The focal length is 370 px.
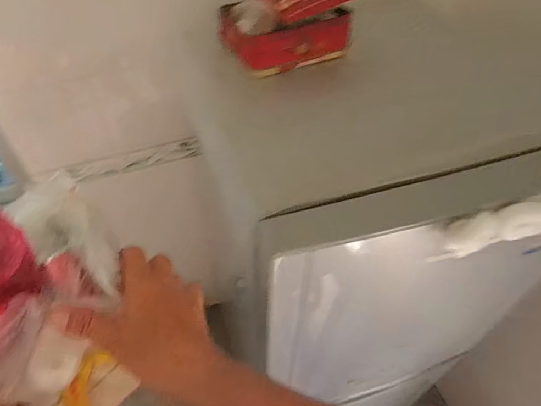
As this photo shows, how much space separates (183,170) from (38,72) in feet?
1.39

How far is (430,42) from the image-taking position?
2.733 feet

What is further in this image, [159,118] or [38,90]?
[159,118]

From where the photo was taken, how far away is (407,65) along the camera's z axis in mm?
866

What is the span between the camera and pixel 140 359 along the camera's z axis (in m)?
0.26

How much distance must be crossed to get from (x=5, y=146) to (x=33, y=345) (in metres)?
0.83

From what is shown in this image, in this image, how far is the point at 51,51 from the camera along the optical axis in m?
0.75

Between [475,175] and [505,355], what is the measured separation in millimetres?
971

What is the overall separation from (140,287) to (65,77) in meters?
0.75

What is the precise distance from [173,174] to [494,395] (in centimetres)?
132.1

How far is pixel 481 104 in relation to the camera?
0.75 metres

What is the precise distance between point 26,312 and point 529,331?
138.7 centimetres

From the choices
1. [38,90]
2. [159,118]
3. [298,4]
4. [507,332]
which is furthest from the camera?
[507,332]

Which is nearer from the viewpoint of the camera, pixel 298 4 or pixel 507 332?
pixel 298 4

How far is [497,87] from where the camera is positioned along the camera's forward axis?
2.410ft

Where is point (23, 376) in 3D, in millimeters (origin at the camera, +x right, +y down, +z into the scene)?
(-165, 114, 236)

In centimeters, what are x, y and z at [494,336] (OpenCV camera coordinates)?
(71.3, 42.4, 140.6)

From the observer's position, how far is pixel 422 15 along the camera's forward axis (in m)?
0.84

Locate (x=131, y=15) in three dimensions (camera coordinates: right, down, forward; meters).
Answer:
(-0.332, -0.447, 0.800)

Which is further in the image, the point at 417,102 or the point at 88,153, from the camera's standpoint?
the point at 88,153

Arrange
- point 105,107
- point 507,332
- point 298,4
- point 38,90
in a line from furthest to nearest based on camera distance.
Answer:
point 507,332 → point 105,107 → point 38,90 → point 298,4

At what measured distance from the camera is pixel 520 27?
71.4cm

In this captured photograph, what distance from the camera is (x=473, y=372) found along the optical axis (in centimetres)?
152.9
